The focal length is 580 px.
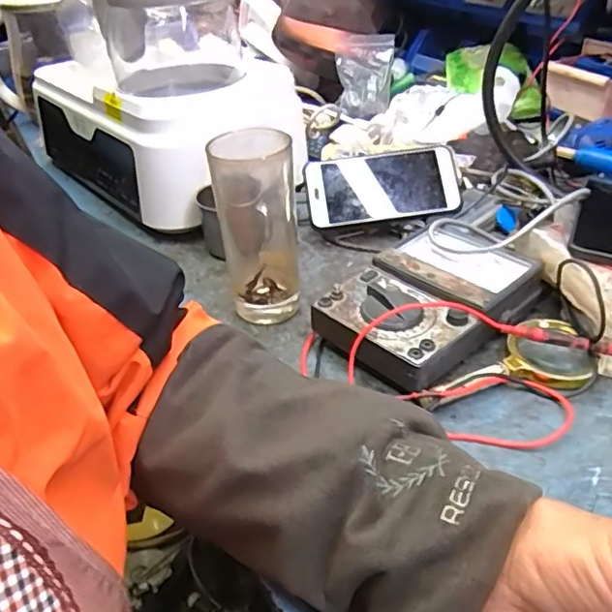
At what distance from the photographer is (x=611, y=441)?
38.6 cm

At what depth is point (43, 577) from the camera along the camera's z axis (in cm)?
21.4

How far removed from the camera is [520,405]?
41.7 cm

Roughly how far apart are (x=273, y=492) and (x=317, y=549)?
3.2cm

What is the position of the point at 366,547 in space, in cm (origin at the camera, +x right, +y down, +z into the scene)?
(2.6, 10.2, 24.5)

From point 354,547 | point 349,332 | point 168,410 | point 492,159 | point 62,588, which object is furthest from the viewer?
point 492,159

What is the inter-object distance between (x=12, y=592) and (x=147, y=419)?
129mm

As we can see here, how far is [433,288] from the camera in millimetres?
459

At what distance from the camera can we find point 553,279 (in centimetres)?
48.2

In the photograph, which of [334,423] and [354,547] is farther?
[334,423]

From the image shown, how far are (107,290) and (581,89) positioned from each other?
25.72 inches

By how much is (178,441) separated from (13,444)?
11.0 centimetres

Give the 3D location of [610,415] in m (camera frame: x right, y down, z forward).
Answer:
(0.212, 0.077, 0.404)

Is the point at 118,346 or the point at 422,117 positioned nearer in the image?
the point at 118,346

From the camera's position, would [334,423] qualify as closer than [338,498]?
No

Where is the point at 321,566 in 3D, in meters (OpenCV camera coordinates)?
(0.007, 0.118, 0.263)

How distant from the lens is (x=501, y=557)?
229mm

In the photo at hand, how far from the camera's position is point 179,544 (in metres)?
1.07

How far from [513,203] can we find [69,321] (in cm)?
50.1

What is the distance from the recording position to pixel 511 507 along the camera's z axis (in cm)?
23.5

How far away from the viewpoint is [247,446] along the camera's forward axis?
0.933 feet

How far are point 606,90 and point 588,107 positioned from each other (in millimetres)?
37

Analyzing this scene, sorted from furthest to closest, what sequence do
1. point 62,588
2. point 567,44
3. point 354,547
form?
1. point 567,44
2. point 354,547
3. point 62,588
